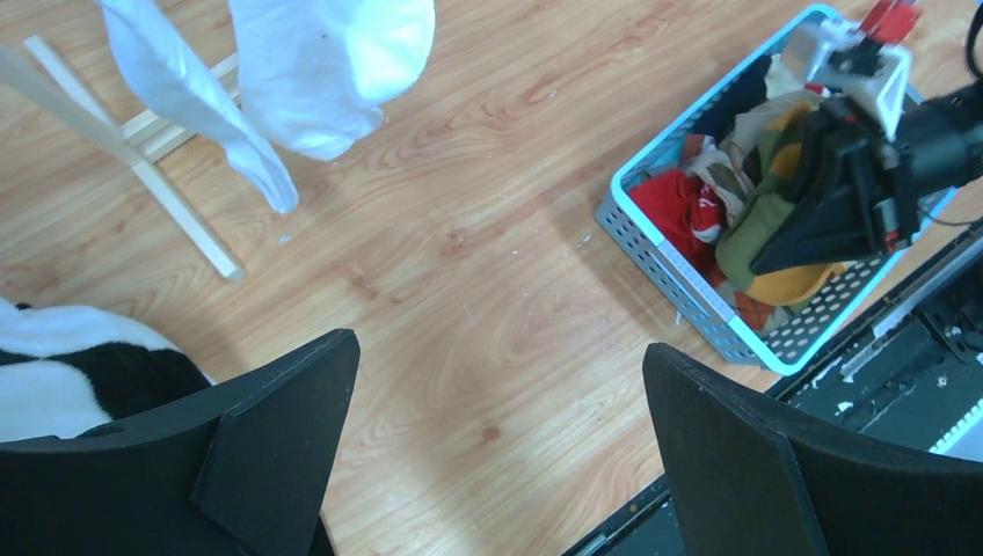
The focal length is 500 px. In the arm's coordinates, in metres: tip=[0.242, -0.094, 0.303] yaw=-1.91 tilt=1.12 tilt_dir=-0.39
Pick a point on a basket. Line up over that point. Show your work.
Basket: at (779, 352)
Where the gripper would land: (466, 384)
Offset right in the image ≈ 0.260 m
Offset up in the image ≈ 0.030 m
Image right, in the arm's axes = (cos(yaw), sin(yaw)) = (cos(-1.91), sin(-1.91)) = (-0.333, -0.943)
Image up, in the arm's axes = (-sin(yaw), cos(yaw)) = (0.943, -0.333)
Move = offset right × image right + offset up × image up = 0.260 × (-0.333, -0.943) + 0.030 × (0.943, -0.333) = (-0.058, -0.255) m
Goal = tip + move = (0.242, -0.094) + (-0.058, -0.255) = (0.184, -0.349) m
Length of the move = √((-0.058)² + (-0.255)²) = 0.262 m
Lined up before the move (within 0.02 m)? 0.262 ≥ 0.02, so no
